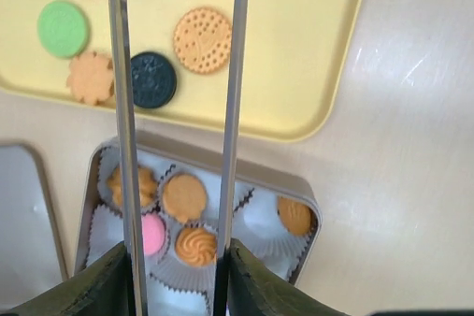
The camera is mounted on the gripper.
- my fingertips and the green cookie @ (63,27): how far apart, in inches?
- ~9.9in
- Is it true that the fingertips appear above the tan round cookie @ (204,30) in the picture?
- no
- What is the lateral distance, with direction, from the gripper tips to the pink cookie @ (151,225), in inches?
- 1.2in left
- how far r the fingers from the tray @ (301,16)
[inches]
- ~8.8in
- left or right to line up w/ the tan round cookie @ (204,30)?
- right
